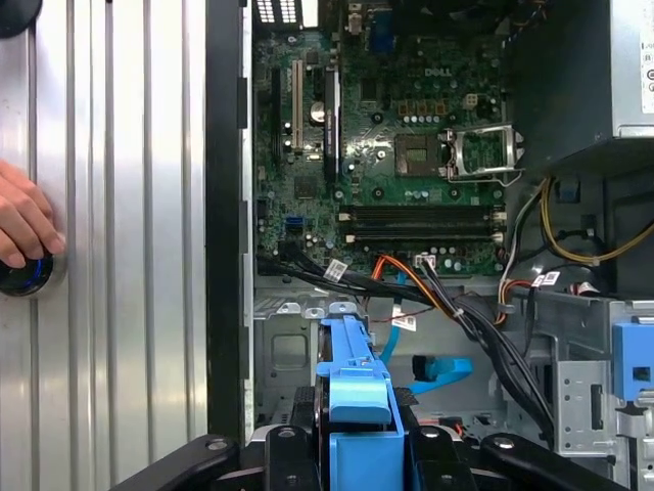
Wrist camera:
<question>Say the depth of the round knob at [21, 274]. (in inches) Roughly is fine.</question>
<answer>around 15 inches</answer>
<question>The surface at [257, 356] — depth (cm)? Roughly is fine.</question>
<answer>around 40 centimeters</answer>
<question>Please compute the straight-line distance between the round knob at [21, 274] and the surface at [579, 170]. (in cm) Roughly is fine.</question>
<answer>around 52 centimeters</answer>
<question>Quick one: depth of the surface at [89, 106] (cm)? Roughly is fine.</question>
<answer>around 41 centimeters</answer>
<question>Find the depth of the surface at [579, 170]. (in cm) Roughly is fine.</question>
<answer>around 36 centimeters</answer>
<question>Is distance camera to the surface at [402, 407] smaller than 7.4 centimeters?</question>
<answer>no</answer>
